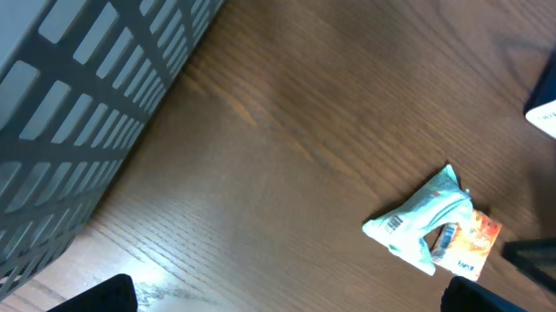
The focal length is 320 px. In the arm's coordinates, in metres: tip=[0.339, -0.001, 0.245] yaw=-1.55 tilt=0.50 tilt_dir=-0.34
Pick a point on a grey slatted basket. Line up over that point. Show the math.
Grey slatted basket: pixel (56, 123)
Going straight down, the gripper lands at: (241, 213)
Offset right in the image ~ -0.092 m
Offset up in the image ~ 0.059 m
Image right, in the arm's axes = (cos(yaw), sin(yaw)) = (cos(-1.55), sin(-1.55)) = (0.021, -1.000)
Image up, in the arm's axes = (-sin(yaw), cos(yaw)) = (1.000, 0.021)
Move = offset right * image right + offset up * image up = -0.092 * (0.021, -1.000) + 0.059 * (1.000, 0.021) = (0.057, 0.093) m
Target = tip + move = (0.339, -0.001) + (0.057, 0.093) = (0.396, 0.092) m
Length of the move = sqrt(0.057**2 + 0.093**2) = 0.109 m
Lined up to begin with (within 0.02 m)? 0.109 >= 0.02, so no
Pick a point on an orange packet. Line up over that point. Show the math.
Orange packet: pixel (462, 245)
Going straight down, the gripper lands at: (241, 213)
Offset right in the image ~ 0.242 m
Offset up in the image ~ -0.034 m
Image right, in the arm's axes = (cos(yaw), sin(yaw)) = (cos(-1.55), sin(-1.55)) = (0.021, -1.000)
Image up, in the arm's axes = (-sin(yaw), cos(yaw)) = (1.000, 0.021)
Move = offset right * image right + offset up * image up = 0.242 * (0.021, -1.000) + (-0.034) * (1.000, 0.021) = (-0.029, -0.243) m
Target = tip + move = (0.339, -0.001) + (-0.029, -0.243) = (0.310, -0.244) m
Length of the move = sqrt((-0.029)**2 + (-0.243)**2) = 0.245 m
Lined up to begin with (within 0.02 m)? 0.245 >= 0.02, so no
